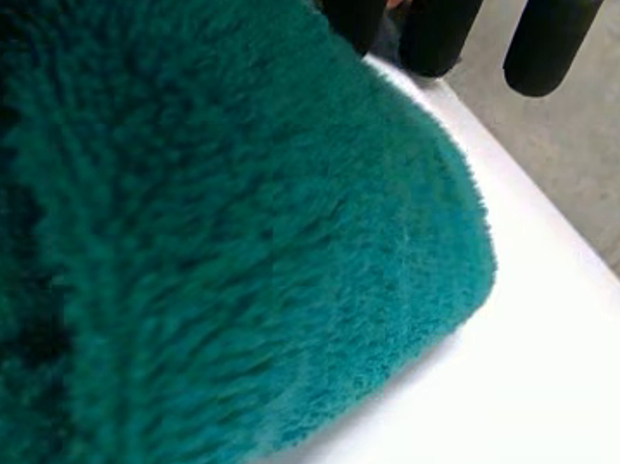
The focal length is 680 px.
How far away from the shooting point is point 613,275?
0.616 meters

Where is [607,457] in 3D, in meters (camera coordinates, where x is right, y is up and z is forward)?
(0.112, -0.085, 0.268)

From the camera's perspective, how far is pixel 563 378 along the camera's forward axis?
0.971ft

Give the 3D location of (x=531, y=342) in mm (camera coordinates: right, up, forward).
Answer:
(93, -47, 297)

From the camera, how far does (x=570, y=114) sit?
0.656 meters

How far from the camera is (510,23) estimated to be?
0.704 meters

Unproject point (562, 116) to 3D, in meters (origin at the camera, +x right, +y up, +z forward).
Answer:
(0.240, 0.111, 0.660)

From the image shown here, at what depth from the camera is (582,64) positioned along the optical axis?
2.146 ft

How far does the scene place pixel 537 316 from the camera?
330 mm

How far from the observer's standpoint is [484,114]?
0.708 m

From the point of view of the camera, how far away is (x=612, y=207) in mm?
624

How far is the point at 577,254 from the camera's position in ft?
1.765
